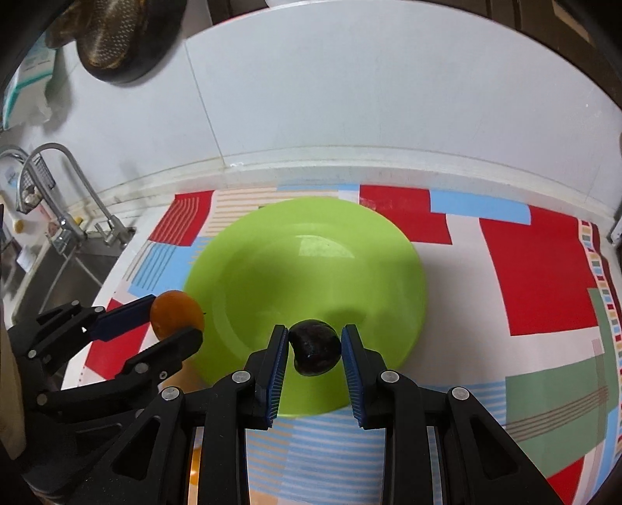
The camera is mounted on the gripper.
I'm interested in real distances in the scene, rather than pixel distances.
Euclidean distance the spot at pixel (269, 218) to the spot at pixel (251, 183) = 8.6 cm.
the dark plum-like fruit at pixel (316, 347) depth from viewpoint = 11.1 cm.
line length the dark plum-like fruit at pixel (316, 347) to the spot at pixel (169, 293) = 9.9 cm.
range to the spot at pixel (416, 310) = 16.7 cm.
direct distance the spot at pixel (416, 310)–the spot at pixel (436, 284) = 5.0 cm.
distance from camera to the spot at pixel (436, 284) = 19.9 cm.
